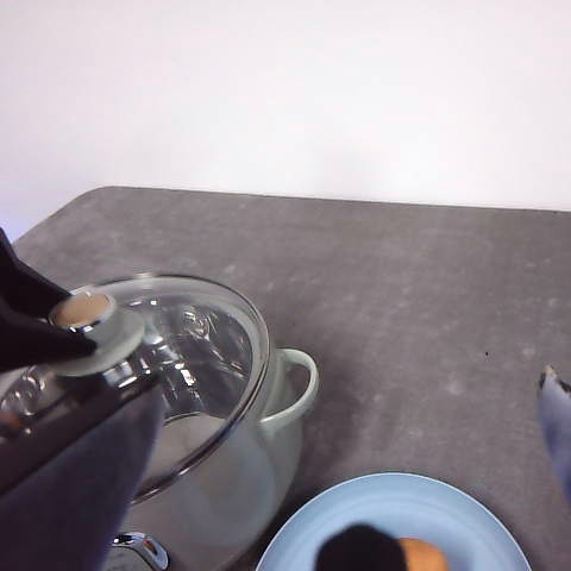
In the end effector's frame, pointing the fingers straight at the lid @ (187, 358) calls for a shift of 15 cm left and 17 cm down.
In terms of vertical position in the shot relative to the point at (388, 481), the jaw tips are further up.
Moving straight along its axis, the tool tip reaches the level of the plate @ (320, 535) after 20 cm.
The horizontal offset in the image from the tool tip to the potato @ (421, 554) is 5 cm right.
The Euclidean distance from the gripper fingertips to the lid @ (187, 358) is 40 cm.
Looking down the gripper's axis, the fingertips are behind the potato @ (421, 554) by 15 cm.
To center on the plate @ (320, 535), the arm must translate left.
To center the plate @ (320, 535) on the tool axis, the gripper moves 2 cm left and 26 cm down.
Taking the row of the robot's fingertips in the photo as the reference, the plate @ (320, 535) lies below it.
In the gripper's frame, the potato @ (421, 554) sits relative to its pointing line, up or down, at 22 cm down.
